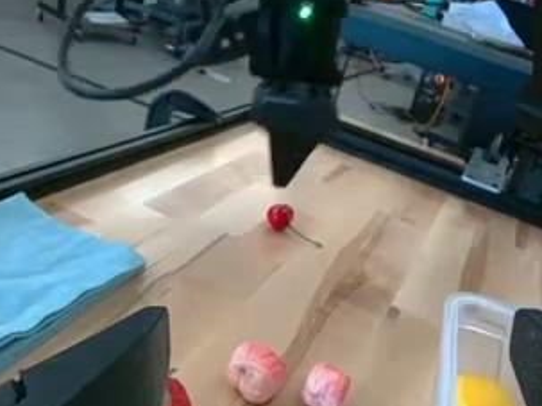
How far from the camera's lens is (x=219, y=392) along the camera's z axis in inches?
12.52

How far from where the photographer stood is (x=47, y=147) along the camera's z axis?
2516mm

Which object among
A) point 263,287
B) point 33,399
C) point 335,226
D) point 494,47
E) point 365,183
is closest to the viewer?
point 33,399

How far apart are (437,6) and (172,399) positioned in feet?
4.299

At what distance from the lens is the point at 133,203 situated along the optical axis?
0.504 m

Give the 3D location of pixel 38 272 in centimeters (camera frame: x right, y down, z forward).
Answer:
(-14.3, 4.3, 36.0)

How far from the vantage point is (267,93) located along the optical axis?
362 mm

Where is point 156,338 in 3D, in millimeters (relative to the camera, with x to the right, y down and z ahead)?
(-19, 23, 96)

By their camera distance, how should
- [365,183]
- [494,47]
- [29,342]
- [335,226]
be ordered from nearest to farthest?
[29,342] → [335,226] → [365,183] → [494,47]

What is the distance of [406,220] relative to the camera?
0.630 meters

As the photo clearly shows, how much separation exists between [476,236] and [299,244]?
24.2 centimetres

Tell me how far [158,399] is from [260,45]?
1.016 ft

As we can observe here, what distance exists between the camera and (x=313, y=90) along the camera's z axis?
0.362m

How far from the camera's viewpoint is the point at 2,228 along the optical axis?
15.57 inches

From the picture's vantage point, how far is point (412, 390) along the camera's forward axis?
0.360 meters

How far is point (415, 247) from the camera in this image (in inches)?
22.47

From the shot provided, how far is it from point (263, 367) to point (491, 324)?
0.447 feet

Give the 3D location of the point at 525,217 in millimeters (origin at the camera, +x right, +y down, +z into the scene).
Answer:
(329, 19, 738)

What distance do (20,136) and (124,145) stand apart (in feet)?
7.218

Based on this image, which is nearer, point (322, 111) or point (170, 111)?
point (322, 111)

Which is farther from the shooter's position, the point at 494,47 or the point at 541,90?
the point at 494,47

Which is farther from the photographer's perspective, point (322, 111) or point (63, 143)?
point (63, 143)
